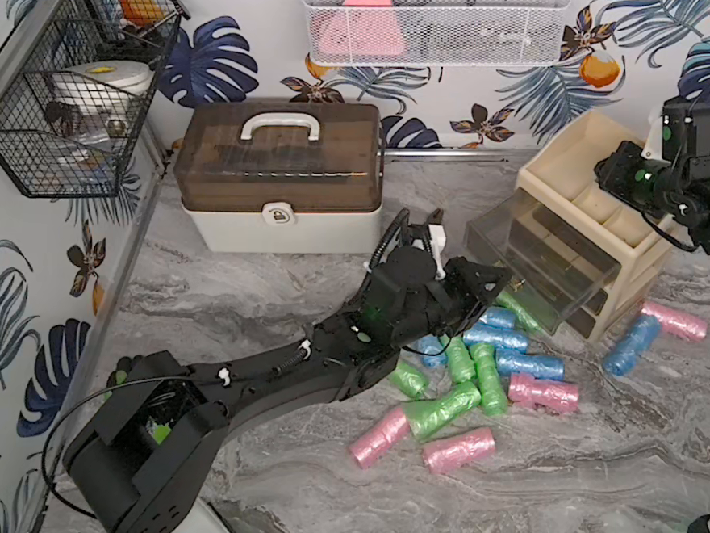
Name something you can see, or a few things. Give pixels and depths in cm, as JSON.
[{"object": "pink roll", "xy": [379, 436], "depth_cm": 86.0}, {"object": "pink roll", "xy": [558, 397], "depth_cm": 88.7}, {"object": "black wire basket", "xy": [56, 116], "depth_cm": 95.0}, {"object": "white tape roll", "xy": [102, 86], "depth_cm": 80.7}, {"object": "pink triangle", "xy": [365, 24], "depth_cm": 90.9}, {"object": "brown lidded storage box", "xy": [247, 182], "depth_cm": 97.5}]
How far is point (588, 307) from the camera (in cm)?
91.7
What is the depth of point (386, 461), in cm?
85.9
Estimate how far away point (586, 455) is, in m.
0.865
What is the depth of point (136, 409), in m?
0.464
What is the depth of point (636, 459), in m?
0.863
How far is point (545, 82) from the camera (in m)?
1.161
